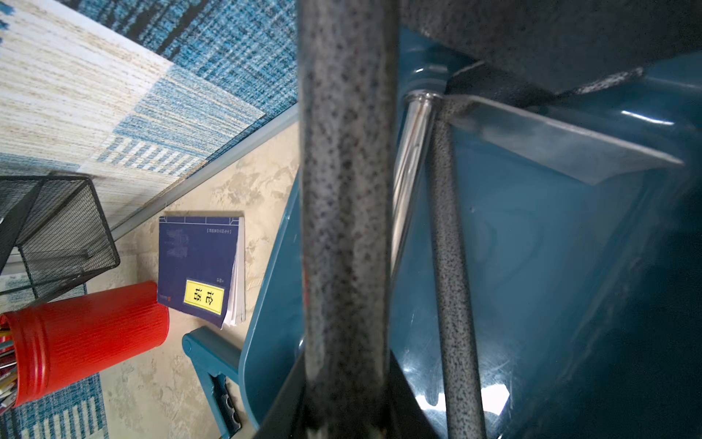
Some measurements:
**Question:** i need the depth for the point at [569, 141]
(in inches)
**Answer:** 5.4

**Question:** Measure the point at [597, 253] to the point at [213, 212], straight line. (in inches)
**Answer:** 16.2

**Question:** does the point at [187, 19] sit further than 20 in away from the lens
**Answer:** No.

